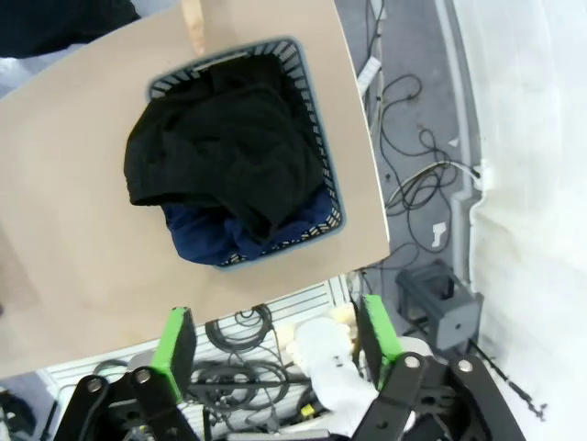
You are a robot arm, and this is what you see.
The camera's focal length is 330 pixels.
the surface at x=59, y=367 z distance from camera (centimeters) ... 81
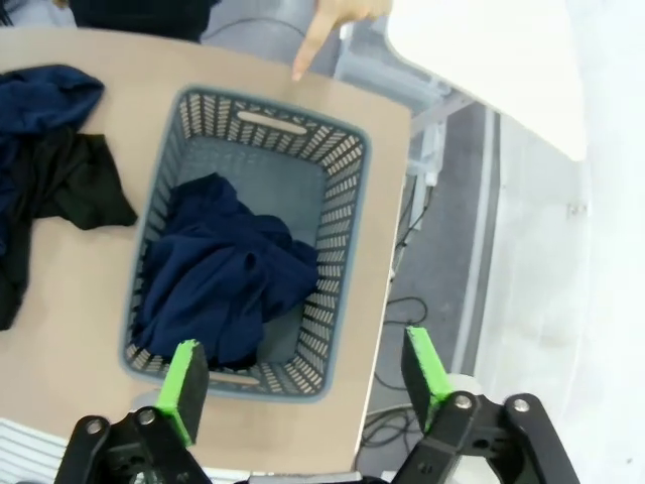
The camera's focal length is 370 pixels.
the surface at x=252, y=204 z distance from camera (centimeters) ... 47
